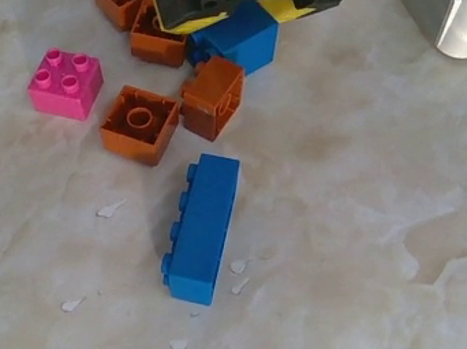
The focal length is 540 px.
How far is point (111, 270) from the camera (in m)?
0.26
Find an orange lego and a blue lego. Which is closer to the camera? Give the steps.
Orange lego: pixel (138, 128), depth ≈ 27.7 cm
Blue lego: pixel (189, 269), depth ≈ 22.8 cm
Depths: 22.8 < 27.7
Closer to the camera: blue lego
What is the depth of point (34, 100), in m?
0.30
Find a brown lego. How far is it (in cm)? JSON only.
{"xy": [156, 47], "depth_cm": 31.2}
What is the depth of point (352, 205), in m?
0.28
